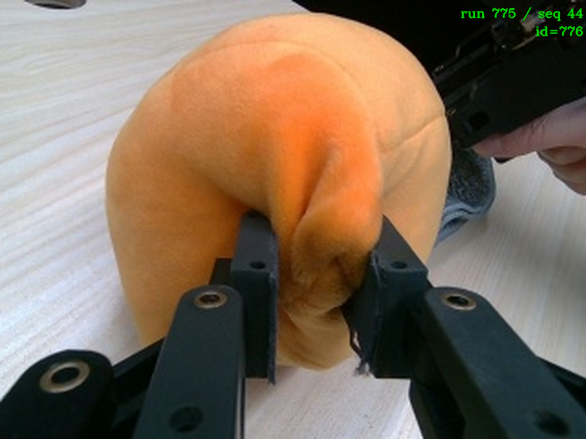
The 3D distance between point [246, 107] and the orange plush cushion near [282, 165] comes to 15 mm.
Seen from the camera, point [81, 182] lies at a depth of 191 mm.
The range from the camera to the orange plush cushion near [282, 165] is 83 mm.
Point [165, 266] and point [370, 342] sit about 56 mm from each other.
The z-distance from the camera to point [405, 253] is 82 mm.
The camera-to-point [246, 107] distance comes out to 83 mm.
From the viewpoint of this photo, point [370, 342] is 80 mm away.
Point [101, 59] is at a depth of 265 mm.
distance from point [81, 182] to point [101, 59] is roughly 120 mm
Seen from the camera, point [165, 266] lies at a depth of 104 mm.
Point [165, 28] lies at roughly 323 mm from the camera.
